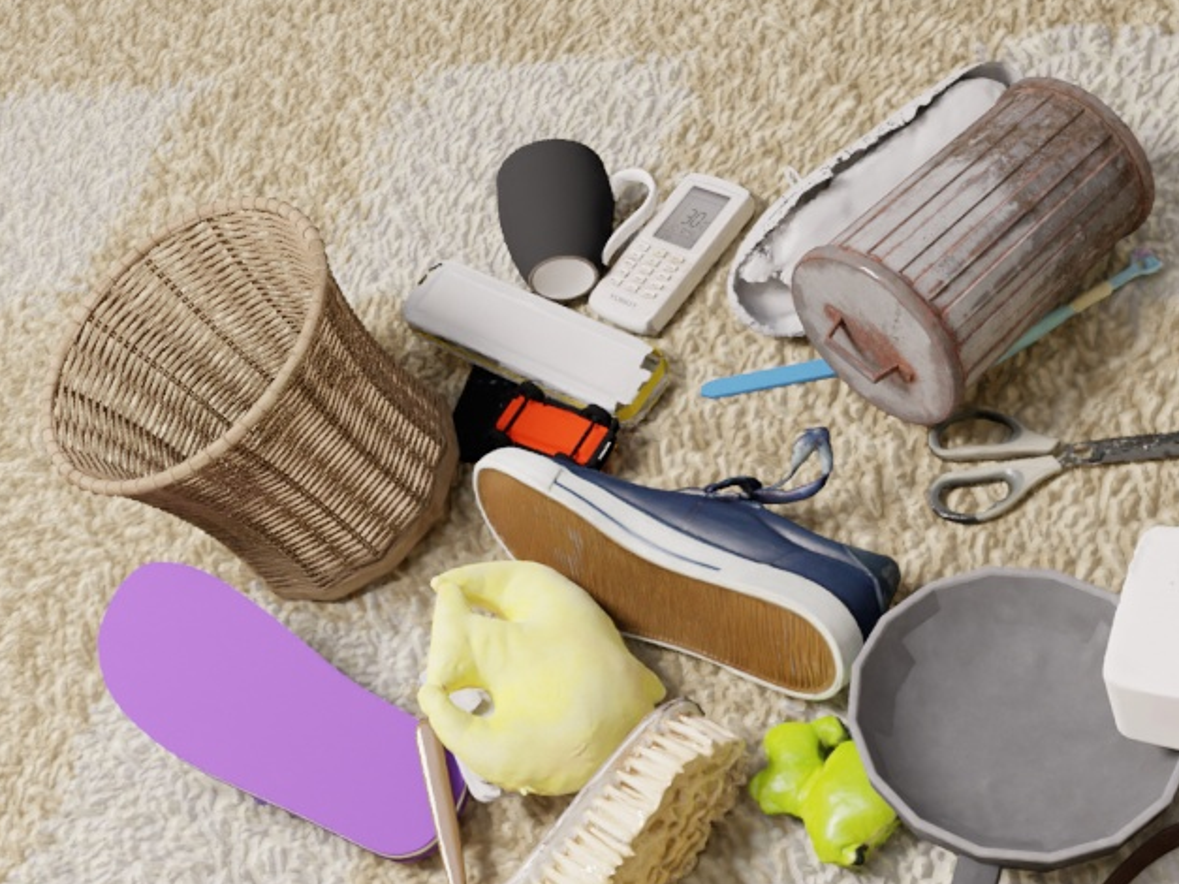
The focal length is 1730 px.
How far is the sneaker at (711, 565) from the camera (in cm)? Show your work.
Opposite edges: (474, 490), (833, 466)
True size parallel to the image plane ≈ 22.4 cm
Apparent size = √((833 − 474)² + (490 − 466)²) = 360 px
Distance from the camera = focal length × true size / apparent size = 1730 × 22.4 / 360 = 107.6 cm
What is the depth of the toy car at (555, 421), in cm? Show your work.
Opposite edges: (499, 411), (614, 444)
True size parallel to the image plane ≈ 8.2 cm
Apparent size = √((614 − 499)² + (444 − 411)²) = 120 px
Distance from the camera = focal length × true size / apparent size = 1730 × 8.2 / 120 = 118.2 cm
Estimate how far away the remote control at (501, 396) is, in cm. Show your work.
Opposite edges: (472, 363), (471, 464)
True size parallel to the image plane ≈ 7.4 cm
Apparent size = √((472 − 471)² + (464 − 363)²) = 101 px
Distance from the camera = focal length × true size / apparent size = 1730 × 7.4 / 101 = 126.8 cm
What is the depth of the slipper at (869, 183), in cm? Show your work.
Opposite edges: (988, 61), (762, 334)
True size parallel to the image plane ≈ 24.0 cm
Apparent size = √((988 − 762)² + (334 − 61)²) = 354 px
Distance from the camera = focal length × true size / apparent size = 1730 × 24.0 / 354 = 117.3 cm
